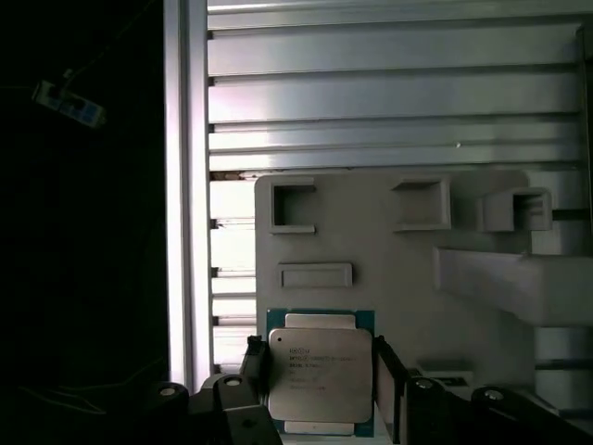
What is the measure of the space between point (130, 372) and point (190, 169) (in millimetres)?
1060

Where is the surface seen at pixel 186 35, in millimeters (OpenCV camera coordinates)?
(-92, -165, 309)

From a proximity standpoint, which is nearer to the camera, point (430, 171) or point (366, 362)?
point (366, 362)

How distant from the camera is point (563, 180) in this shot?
28.9cm

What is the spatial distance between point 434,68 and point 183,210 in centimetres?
23.6

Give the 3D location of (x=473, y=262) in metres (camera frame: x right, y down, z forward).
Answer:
(0.107, 0.020, 0.218)

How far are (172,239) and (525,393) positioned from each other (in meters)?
0.30

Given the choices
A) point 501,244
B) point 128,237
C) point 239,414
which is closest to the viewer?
point 239,414

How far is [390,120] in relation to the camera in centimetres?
29.8

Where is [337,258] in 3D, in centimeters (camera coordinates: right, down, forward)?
(3.4, 2.3, 29.1)

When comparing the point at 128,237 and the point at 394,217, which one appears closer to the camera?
the point at 394,217

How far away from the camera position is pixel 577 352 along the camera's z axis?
286 mm

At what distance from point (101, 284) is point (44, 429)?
506mm

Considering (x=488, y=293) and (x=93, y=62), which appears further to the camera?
(x=93, y=62)

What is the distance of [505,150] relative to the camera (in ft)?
0.96

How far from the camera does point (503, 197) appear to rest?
25.3 cm

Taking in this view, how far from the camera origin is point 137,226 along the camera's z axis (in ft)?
3.74

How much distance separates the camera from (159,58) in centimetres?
115.6

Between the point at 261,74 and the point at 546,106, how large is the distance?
0.760 ft

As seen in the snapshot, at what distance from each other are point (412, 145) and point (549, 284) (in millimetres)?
174

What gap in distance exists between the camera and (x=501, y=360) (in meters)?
0.28

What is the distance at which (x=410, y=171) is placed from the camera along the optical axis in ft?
0.97

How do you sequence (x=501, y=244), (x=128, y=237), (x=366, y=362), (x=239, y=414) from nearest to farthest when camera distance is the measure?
(x=239, y=414), (x=366, y=362), (x=501, y=244), (x=128, y=237)
